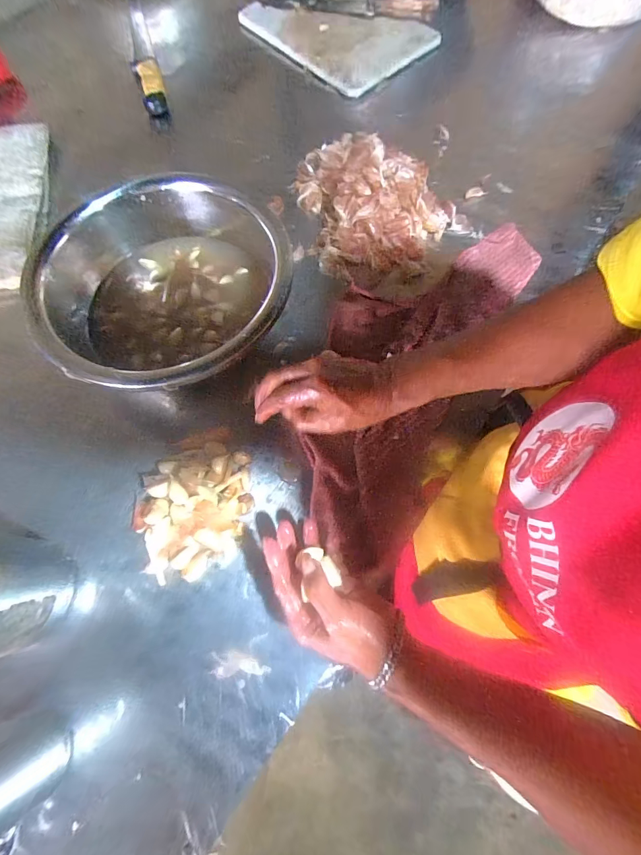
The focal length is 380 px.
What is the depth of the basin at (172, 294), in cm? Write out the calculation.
Edges: (21, 280), (291, 280)
Physical size ≈ 33.1 cm
Apparent size = 291 - 21 = 270 px
Depth = focal length × physical size / apparent size = 380 × 33.1 / 270 = 46.6 cm
